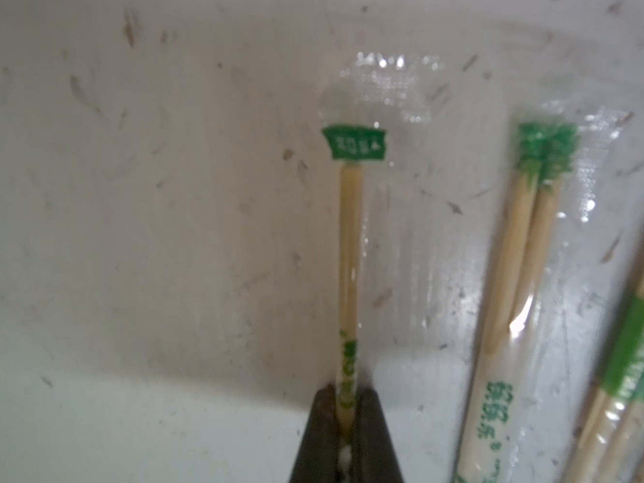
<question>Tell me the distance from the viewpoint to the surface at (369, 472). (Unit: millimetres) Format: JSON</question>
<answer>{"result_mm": 66}</answer>
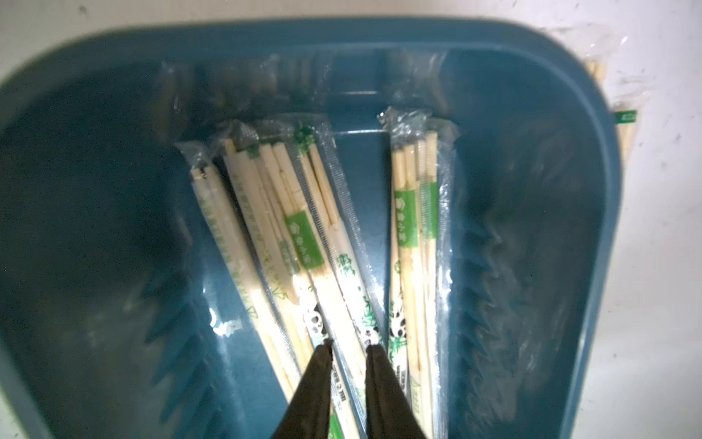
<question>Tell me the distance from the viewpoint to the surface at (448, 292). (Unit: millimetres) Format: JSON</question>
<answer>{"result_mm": 140}</answer>
